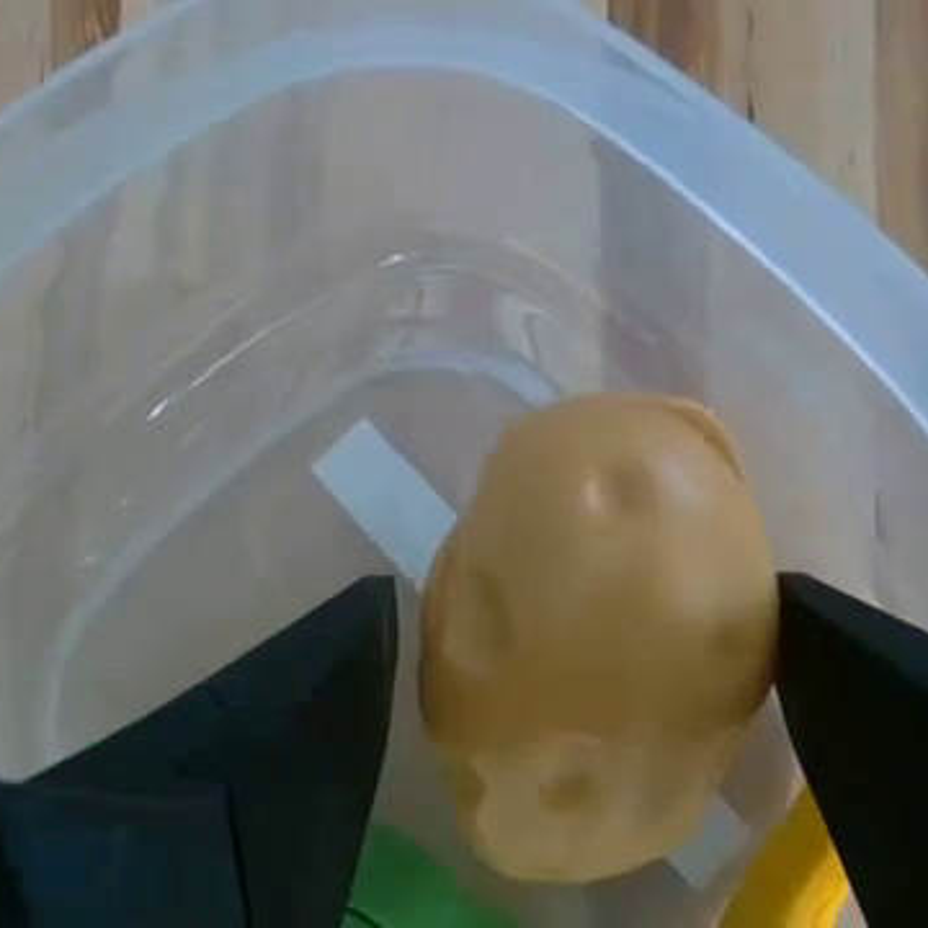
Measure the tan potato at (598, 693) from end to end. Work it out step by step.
True size ≈ 5.8 cm
Endpoints: (598, 395), (598, 877)
Apparent size = 877 - 395 = 482 px
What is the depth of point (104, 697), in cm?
13.5
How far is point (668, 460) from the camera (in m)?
0.09
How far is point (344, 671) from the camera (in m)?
0.08
